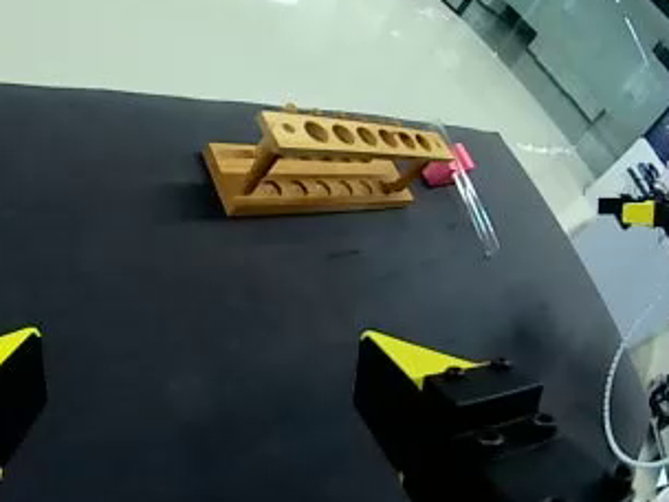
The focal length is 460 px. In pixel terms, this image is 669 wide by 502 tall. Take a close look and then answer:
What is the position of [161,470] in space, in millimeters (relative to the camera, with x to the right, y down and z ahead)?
(-87, 126, 226)

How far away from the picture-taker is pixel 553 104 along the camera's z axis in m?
4.766

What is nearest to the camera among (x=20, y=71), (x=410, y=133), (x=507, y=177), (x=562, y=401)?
(x=410, y=133)

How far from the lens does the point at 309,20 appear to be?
2794 mm

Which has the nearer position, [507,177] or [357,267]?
[357,267]

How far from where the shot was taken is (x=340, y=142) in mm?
356

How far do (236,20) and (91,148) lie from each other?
2.324 metres

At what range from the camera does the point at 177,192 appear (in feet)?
1.113

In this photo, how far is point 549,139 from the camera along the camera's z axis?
402.7 cm

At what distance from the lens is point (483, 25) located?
5142 mm

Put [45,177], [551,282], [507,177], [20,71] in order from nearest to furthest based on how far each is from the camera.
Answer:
[45,177], [551,282], [507,177], [20,71]

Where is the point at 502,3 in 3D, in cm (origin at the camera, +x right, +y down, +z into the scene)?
(224.6, -284.6, 486.8)

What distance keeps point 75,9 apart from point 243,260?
6.320 ft

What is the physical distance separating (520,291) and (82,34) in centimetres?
182.9

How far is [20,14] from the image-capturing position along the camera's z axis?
137.2 cm

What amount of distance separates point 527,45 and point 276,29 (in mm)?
3747

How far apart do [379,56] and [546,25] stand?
298.4 centimetres

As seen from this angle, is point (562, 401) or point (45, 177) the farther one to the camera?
point (562, 401)

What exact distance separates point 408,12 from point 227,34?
2.650 metres

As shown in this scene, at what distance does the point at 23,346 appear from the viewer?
91 mm

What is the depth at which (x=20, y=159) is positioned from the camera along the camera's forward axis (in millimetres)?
266

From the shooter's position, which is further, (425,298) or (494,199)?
(494,199)

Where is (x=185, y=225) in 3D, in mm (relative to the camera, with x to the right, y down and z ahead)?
(-109, -18, 328)
